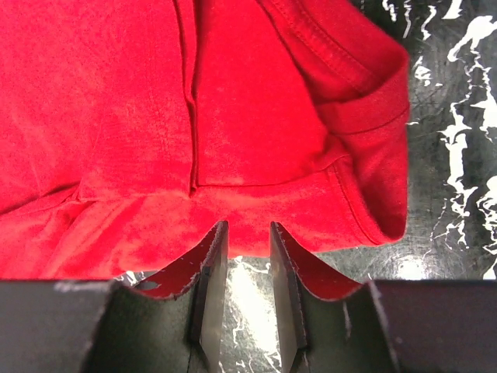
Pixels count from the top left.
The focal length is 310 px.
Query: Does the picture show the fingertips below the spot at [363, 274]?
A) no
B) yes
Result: A) no
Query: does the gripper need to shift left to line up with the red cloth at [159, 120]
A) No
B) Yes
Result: B) Yes
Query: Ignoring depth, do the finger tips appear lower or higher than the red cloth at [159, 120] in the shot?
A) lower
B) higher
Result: A) lower
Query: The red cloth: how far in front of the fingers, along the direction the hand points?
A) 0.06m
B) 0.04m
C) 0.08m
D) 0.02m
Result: C) 0.08m
